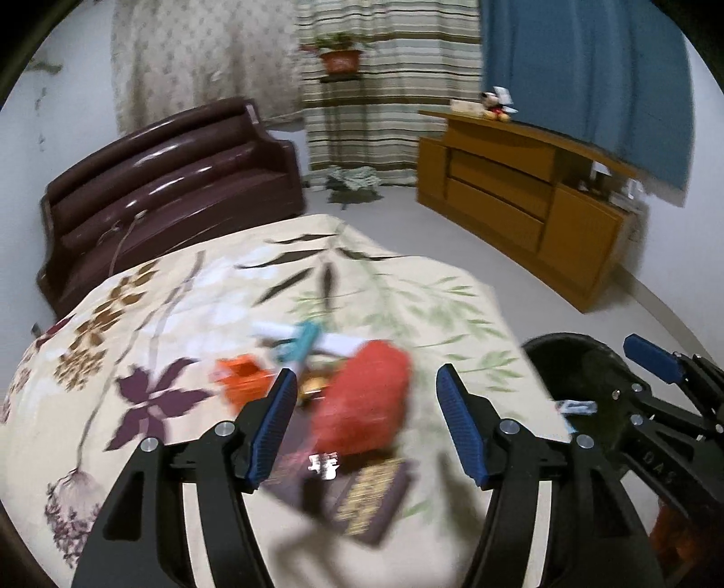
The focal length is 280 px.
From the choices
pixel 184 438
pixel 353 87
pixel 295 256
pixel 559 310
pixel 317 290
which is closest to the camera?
pixel 184 438

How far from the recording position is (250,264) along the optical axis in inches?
13.73

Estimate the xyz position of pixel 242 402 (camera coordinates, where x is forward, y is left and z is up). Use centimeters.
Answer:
(15.7, 7.9, -6.3)

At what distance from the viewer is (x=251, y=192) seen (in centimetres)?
148.9

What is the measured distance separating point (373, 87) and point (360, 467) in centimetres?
224.4

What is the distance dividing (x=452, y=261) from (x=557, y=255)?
528 mm

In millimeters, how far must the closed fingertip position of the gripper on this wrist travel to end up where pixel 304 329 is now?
65

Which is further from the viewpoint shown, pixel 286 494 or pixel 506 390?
pixel 506 390

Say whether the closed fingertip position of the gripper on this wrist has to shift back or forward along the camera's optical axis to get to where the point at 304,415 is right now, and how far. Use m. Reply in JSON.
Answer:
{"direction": "forward", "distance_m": 0.026}

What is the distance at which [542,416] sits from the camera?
15.8cm

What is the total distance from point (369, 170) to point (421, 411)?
1.957m

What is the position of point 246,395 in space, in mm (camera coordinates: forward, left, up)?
(156, 75, -57)

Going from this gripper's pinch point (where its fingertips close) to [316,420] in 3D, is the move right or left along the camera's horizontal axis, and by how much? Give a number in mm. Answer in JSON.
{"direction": "left", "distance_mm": 22}

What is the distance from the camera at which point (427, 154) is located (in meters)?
1.541

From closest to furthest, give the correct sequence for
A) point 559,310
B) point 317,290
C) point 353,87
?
point 317,290
point 559,310
point 353,87

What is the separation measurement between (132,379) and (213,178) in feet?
6.251

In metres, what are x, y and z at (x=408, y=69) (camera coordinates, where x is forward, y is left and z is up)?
(1.453, -0.305, 1.691)

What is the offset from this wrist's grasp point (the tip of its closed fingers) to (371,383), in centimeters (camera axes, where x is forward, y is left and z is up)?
(0.9, -0.3, -0.6)

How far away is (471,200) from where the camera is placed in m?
1.399

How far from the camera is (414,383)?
193 millimetres

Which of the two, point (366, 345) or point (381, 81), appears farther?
point (381, 81)

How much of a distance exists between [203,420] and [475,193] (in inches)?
60.71

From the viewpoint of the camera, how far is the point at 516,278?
3.962ft

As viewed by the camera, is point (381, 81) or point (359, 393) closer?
point (359, 393)

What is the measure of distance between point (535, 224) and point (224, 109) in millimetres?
2192

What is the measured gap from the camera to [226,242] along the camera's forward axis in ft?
1.348

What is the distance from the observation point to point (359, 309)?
0.833ft
